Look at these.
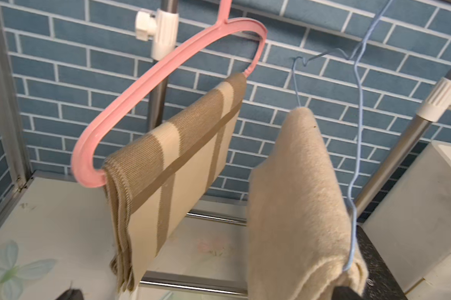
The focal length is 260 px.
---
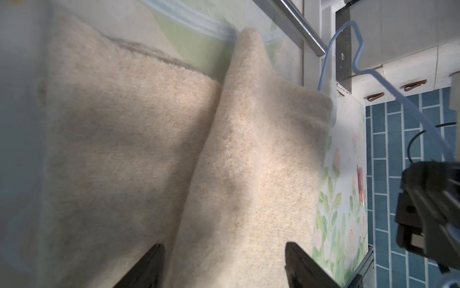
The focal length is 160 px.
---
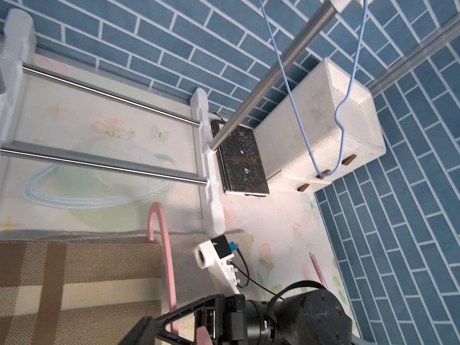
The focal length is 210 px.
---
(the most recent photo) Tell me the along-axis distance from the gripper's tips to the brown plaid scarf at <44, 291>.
Close to 13.9 cm.
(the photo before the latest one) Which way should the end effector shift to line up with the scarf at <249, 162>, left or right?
It's right for the scarf at <249, 162>.
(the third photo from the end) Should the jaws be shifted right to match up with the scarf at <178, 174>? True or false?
false
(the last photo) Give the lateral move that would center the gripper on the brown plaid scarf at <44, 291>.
About 24.3 cm left.
